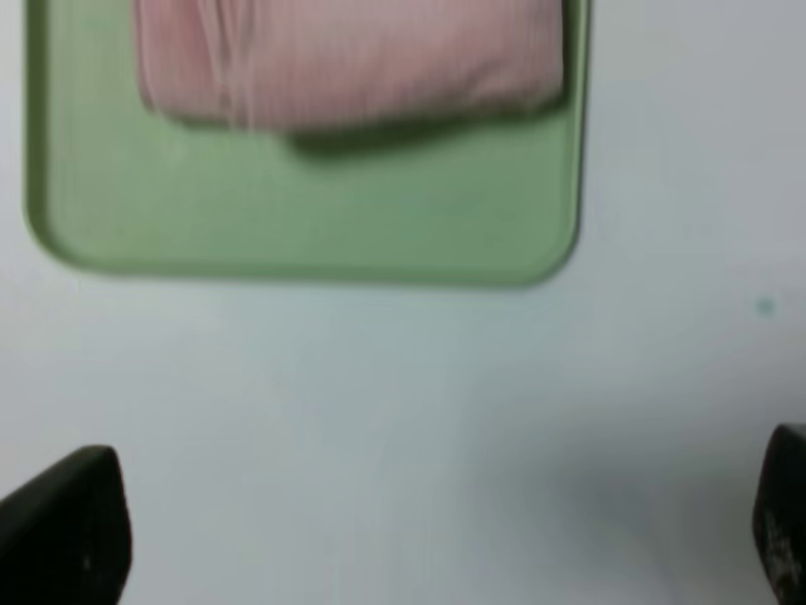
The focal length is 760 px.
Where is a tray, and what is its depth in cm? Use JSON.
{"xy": [302, 222], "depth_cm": 38.4}
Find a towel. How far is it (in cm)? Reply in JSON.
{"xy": [353, 56], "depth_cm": 31.4}
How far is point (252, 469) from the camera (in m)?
0.393
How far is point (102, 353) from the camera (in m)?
0.394
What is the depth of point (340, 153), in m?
0.381
